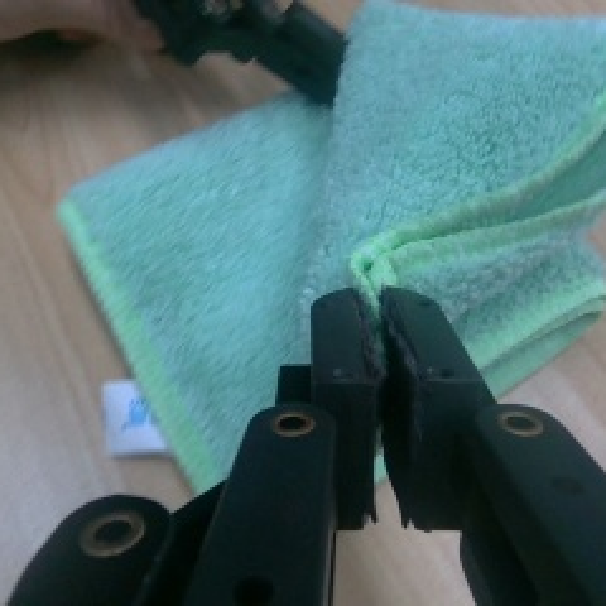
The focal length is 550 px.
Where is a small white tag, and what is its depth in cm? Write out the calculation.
Position in the image: (132, 433)
Opposite edges: (132, 383), (136, 454)
Span in the image = √((136 - 132)² + (454 - 383)²) = 71 px
Physical span ≈ 2.1 cm
Distance = focal length · physical span / span in the image = 550 · 2.1 / 71 = 16.3 cm
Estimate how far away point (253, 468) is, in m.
0.062
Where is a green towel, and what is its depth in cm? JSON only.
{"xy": [433, 188], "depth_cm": 10.7}
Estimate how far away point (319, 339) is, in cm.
8.5
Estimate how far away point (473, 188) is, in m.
0.103
